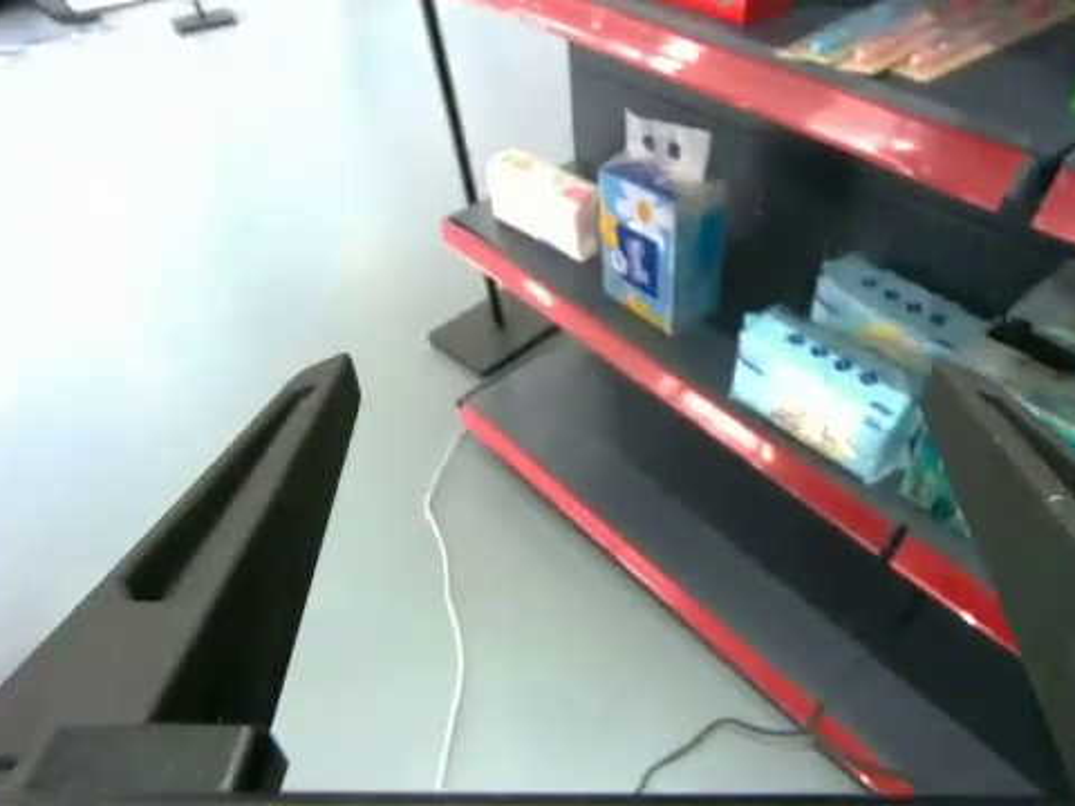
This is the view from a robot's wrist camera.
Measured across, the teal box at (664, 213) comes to 17.4 cm.
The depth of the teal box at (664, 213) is 92.6 cm.
